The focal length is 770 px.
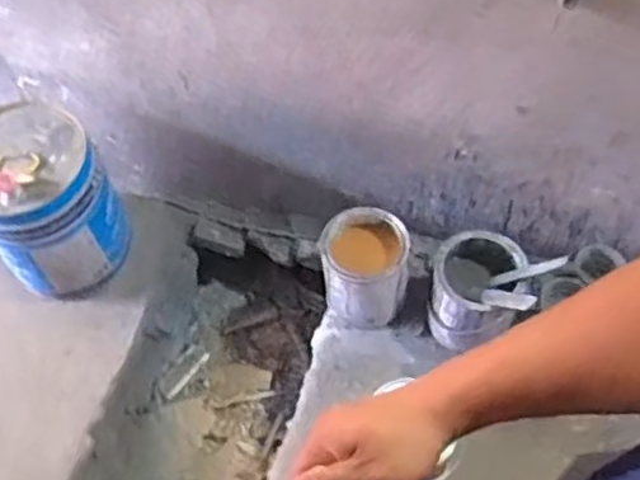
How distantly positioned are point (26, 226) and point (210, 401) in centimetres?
59.3

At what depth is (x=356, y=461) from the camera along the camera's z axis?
47.5 centimetres

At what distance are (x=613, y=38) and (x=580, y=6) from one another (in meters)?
0.079

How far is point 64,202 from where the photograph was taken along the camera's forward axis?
57.87 inches

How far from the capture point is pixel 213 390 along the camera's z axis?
5.851 feet

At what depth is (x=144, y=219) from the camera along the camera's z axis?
73.07 inches

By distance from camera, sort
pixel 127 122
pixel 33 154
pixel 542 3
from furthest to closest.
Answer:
pixel 127 122, pixel 33 154, pixel 542 3

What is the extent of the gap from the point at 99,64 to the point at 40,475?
84.3 centimetres

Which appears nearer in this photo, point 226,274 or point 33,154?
point 33,154

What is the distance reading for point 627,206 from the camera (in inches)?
56.65

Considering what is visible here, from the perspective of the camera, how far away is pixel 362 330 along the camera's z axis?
1602 mm

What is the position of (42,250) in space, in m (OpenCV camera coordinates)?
(-0.565, 0.022, 1.558)

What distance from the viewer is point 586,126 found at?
50.97 inches

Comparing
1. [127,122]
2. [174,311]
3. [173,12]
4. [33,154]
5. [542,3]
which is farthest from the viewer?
[174,311]

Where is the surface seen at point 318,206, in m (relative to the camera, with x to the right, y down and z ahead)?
(-0.005, -0.077, 1.779)

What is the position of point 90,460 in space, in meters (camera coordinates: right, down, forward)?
(-0.485, 0.466, 1.614)

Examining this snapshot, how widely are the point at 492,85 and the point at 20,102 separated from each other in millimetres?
989

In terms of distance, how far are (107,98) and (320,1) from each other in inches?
22.58

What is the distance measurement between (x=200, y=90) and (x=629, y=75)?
757 mm

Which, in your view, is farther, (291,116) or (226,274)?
(226,274)

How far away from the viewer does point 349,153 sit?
1514 mm

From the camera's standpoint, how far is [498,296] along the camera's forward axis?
139.4 cm

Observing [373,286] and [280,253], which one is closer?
[373,286]
